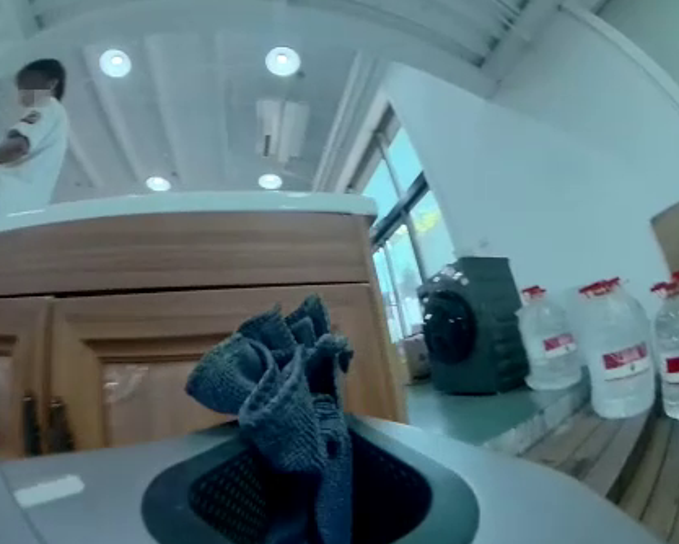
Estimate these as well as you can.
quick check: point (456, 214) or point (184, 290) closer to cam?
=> point (184, 290)
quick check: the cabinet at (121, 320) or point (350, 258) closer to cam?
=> cabinet at (121, 320)
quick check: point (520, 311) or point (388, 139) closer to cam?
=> point (520, 311)
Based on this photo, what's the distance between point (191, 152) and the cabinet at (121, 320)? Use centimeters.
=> 742
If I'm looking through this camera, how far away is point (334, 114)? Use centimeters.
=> 504
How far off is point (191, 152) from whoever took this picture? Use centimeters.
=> 564
